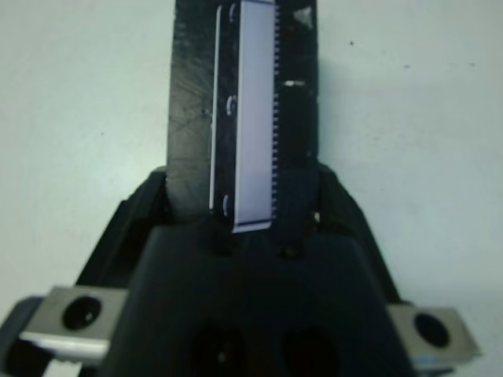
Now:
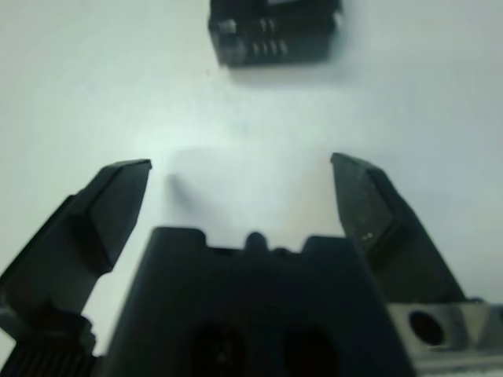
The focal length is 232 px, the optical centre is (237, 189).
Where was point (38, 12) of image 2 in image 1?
out of view
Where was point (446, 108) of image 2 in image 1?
hidden
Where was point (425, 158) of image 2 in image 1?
out of view
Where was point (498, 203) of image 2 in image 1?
out of view
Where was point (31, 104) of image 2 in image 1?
out of view
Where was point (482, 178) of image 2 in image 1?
out of view
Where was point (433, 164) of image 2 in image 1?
out of view
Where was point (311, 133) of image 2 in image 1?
hidden
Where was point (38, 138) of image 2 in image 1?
out of view
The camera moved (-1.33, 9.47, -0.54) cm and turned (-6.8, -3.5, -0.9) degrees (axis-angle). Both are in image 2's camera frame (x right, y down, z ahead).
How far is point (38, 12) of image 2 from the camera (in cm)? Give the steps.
In image 1: out of view, so can't triangulate
Depth by eye ≈ 13.8 cm
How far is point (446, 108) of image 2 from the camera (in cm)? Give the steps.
In image 1: hidden, so can't triangulate
Depth by eye ≈ 10.8 cm
